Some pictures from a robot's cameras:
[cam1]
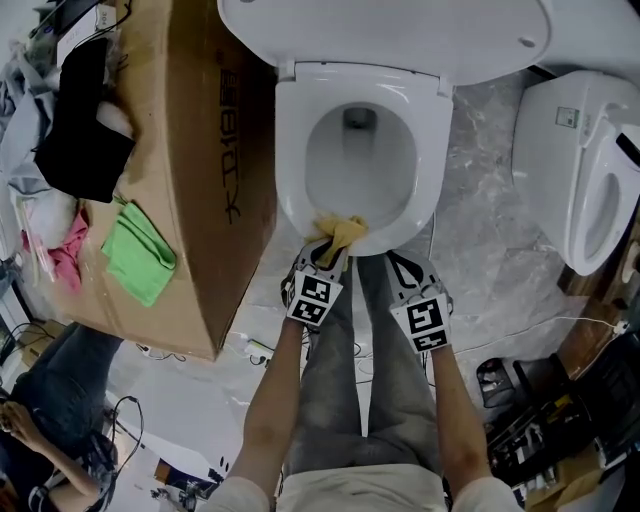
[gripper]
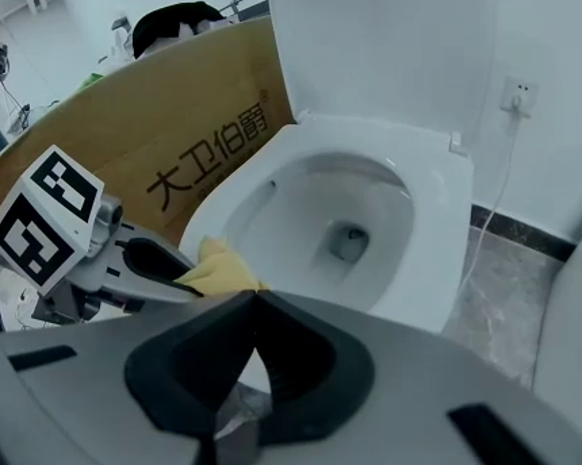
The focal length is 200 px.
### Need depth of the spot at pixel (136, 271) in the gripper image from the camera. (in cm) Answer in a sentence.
Along the camera's viewing axis, the spot at pixel (136, 271) in the gripper image is 14.9 centimeters out.

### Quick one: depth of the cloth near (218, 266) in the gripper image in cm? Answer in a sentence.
The depth of the cloth near (218, 266) in the gripper image is 20.4 centimeters.

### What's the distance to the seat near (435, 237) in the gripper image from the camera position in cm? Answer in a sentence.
The seat near (435, 237) in the gripper image sits 21.7 centimeters from the camera.

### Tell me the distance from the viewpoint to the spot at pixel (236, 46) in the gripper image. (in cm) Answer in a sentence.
The spot at pixel (236, 46) in the gripper image sits 31.1 centimeters from the camera.

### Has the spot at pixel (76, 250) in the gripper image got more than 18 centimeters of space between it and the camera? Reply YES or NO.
NO

